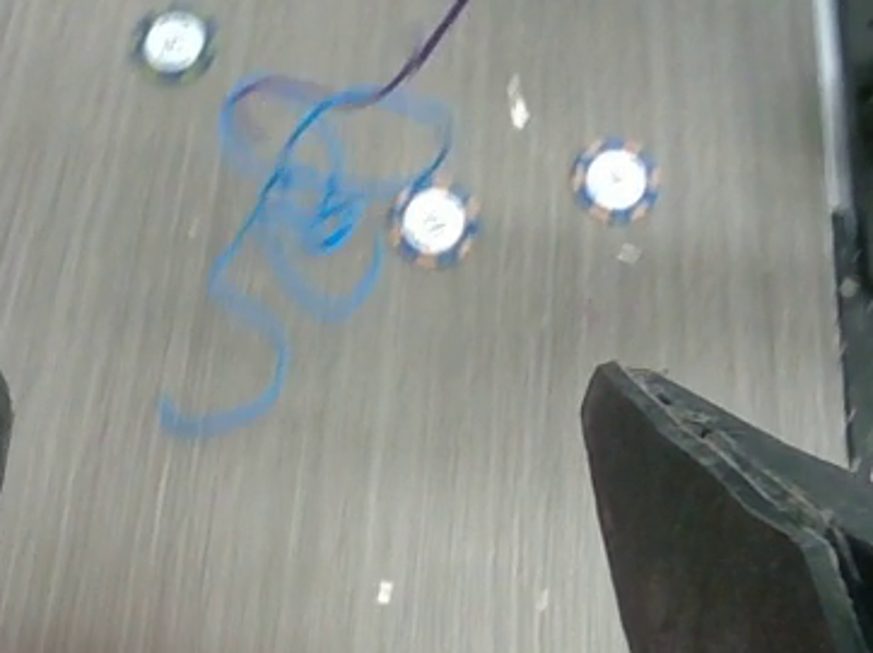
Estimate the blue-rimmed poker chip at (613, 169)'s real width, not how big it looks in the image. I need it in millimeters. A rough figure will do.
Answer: 41 millimetres
